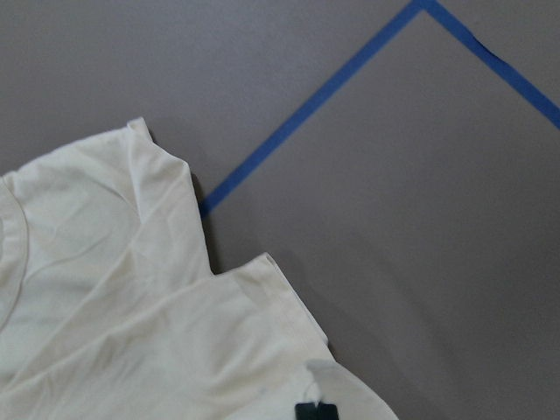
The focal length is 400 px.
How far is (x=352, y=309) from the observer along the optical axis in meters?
0.264

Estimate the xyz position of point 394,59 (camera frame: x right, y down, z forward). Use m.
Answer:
(0.078, -0.103, 0.278)

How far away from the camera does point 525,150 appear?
10.15 inches

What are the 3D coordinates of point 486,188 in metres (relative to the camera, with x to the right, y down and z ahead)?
(0.132, -0.013, 0.259)

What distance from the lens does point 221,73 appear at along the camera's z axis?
0.298 m

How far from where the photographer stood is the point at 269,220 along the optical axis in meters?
0.279

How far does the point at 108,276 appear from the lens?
278mm

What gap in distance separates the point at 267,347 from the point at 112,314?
0.354 feet

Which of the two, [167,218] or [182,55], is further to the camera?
[182,55]

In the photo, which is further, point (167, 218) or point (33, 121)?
point (33, 121)

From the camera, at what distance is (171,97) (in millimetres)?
302

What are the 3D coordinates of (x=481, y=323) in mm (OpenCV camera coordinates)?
(124, 71, 250)

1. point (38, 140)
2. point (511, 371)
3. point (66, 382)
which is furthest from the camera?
point (38, 140)

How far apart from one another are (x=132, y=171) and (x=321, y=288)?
0.151m

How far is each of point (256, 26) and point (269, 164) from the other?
104 millimetres

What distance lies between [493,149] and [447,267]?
0.082m

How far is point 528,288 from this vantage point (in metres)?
0.249

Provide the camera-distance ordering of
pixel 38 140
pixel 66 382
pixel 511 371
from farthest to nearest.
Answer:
pixel 38 140, pixel 66 382, pixel 511 371

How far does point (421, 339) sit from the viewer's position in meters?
0.255

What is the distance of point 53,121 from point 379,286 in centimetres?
27.4

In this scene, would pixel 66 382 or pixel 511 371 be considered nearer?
pixel 511 371

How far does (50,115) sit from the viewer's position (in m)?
0.316

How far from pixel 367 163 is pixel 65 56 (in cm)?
25.1
